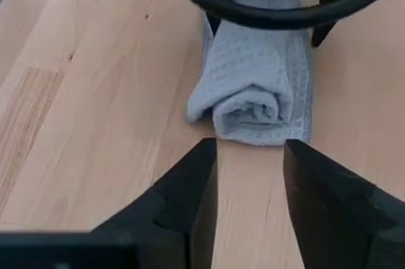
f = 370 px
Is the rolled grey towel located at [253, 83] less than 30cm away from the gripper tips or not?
Yes
